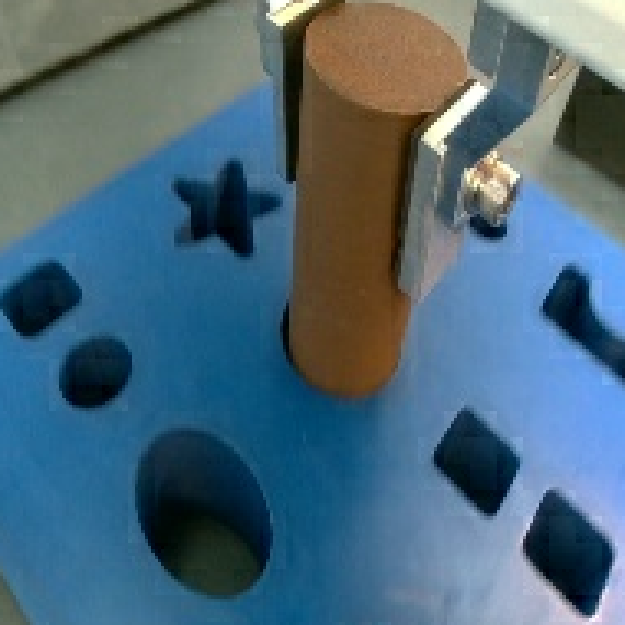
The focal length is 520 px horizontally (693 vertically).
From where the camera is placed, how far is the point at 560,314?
8.73 inches

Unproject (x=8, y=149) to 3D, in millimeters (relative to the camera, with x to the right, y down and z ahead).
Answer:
(-171, -69, 292)

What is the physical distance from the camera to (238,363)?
0.572ft

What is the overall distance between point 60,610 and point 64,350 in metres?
0.06

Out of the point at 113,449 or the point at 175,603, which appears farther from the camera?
the point at 113,449

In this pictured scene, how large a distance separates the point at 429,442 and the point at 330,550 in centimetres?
4.3

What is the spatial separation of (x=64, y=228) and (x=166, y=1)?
221 millimetres

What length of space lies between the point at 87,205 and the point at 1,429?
0.08 m

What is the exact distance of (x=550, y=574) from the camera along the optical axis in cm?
17.4

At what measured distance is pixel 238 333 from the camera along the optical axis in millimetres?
181

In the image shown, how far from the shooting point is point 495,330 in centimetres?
19.2

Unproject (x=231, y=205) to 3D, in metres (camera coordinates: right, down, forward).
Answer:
(-0.037, -0.037, 0.237)

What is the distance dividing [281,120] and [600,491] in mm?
132

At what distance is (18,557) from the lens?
0.451 ft

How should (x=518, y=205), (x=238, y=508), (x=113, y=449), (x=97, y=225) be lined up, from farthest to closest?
(x=518, y=205) > (x=97, y=225) > (x=238, y=508) > (x=113, y=449)

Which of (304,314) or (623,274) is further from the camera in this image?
(623,274)

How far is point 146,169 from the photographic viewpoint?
22.0 centimetres

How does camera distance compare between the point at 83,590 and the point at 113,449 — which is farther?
the point at 113,449

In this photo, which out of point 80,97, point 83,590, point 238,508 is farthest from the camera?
point 80,97

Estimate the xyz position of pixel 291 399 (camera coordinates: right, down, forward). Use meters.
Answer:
(-0.007, 0.021, 0.169)

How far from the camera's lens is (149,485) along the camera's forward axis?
161mm

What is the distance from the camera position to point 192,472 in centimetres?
17.3

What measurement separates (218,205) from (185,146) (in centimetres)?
2.5
